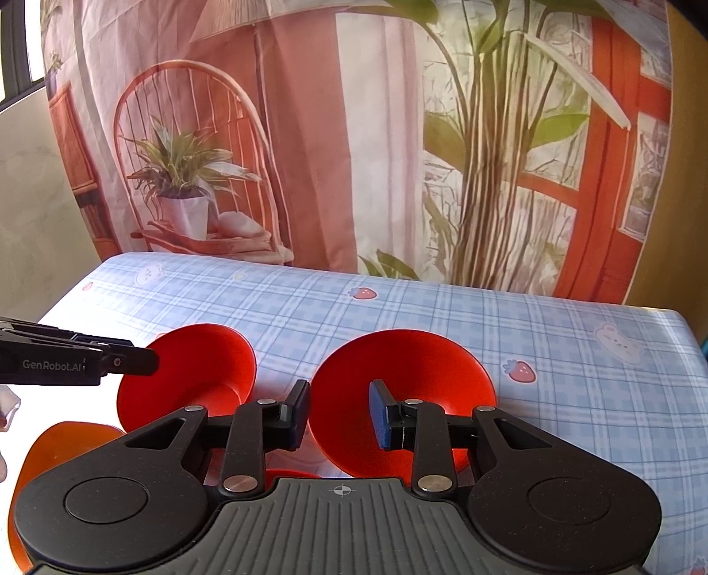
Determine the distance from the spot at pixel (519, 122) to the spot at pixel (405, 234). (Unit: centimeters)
Approximately 21.4 cm.
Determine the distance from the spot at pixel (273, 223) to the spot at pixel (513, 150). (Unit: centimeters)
Approximately 37.0 cm.
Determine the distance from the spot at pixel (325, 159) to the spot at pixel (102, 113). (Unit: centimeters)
Approximately 53.7 cm.
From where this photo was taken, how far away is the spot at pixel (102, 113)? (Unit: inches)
The spot at pixel (102, 113) sits about 18.7 in away.
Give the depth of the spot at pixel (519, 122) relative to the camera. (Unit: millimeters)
276 mm or so.
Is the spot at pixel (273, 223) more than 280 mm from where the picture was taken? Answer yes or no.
Yes
